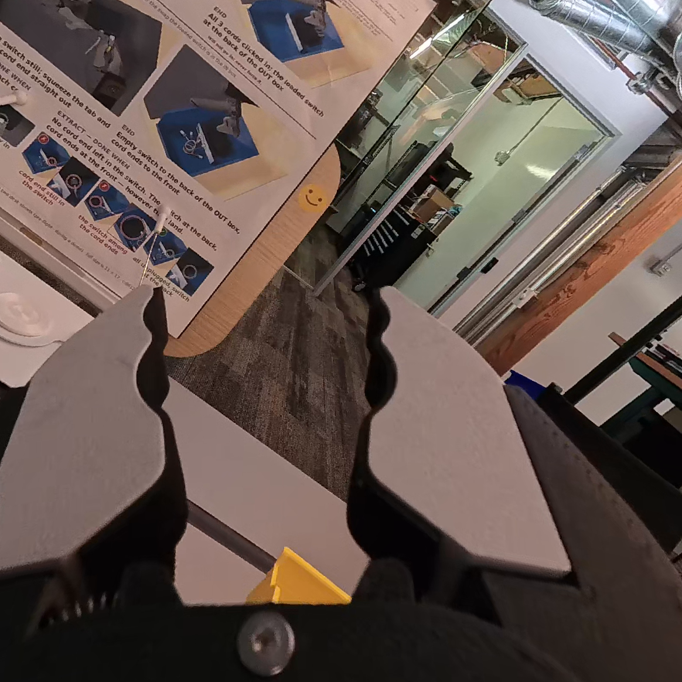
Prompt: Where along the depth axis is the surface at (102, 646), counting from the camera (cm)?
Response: The depth is 4.9 centimeters.

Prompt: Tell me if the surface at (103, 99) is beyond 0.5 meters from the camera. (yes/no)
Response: no

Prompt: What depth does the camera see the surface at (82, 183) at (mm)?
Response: Roughly 340 millimeters from the viewpoint.

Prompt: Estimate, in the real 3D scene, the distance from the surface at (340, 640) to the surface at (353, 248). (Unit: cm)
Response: roughly 412.5 centimeters

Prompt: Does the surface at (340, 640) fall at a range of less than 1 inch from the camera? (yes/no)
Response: no

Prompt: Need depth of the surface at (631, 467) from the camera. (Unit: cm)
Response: Roughly 93.1 centimeters from the viewpoint.

